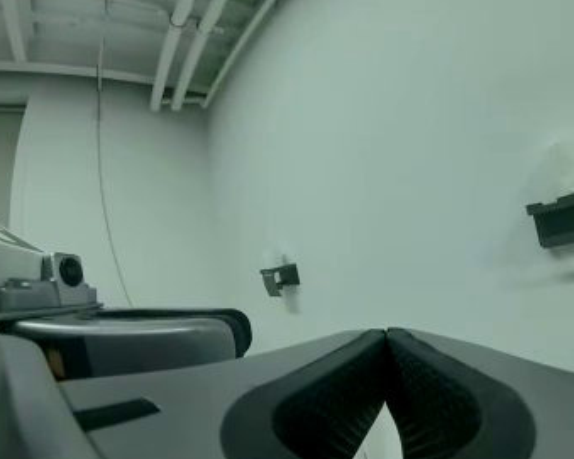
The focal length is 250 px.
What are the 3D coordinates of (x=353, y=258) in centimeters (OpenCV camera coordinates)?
(21.9, 10.1, 85.7)

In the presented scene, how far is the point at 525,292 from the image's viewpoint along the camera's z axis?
388mm

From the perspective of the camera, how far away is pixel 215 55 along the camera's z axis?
1.991 m

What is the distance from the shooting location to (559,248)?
0.318 m

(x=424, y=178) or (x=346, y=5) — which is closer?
(x=424, y=178)

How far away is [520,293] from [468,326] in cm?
16.7

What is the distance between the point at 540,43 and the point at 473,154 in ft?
1.024

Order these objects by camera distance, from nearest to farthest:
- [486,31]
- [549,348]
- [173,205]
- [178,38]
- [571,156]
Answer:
1. [571,156]
2. [549,348]
3. [486,31]
4. [178,38]
5. [173,205]

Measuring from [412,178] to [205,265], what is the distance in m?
1.766

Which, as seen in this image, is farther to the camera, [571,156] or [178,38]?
[178,38]

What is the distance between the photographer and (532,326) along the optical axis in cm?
37.7

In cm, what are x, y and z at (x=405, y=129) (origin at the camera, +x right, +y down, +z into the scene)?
(31.4, -28.1, 62.2)

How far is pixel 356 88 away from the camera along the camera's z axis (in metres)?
0.767

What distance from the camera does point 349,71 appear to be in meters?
0.787

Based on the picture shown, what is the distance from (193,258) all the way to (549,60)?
2.211 metres

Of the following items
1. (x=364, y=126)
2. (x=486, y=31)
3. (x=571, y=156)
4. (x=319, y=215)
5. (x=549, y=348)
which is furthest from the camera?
(x=319, y=215)

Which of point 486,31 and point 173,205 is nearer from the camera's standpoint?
point 486,31

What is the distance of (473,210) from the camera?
48.1cm

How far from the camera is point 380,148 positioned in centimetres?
70.7

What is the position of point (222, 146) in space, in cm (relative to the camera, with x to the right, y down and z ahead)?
(-49.4, -59.7, 192.5)

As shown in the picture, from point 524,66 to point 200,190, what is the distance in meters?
2.192

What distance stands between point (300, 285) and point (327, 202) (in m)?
0.425

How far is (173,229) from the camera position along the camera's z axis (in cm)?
201.0
